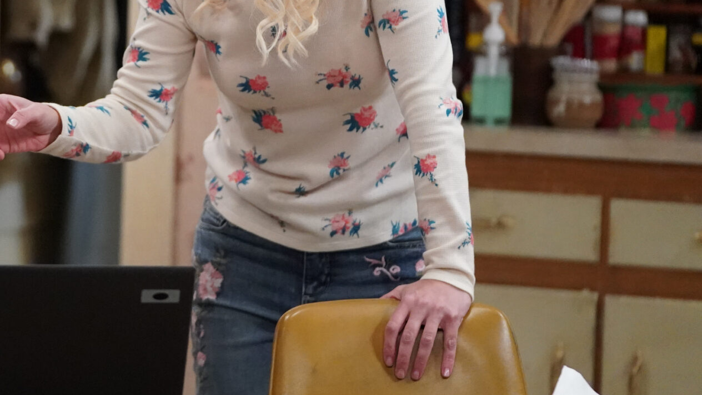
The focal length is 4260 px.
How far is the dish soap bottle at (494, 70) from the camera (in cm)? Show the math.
Endpoints: (491, 1), (491, 125)
Physical size ≈ 21.7 cm
Size in the image = 125 − 1 = 124 px
Depth = focal length × physical size / size in the image = 4260 × 21.7 / 124 = 745.5 cm
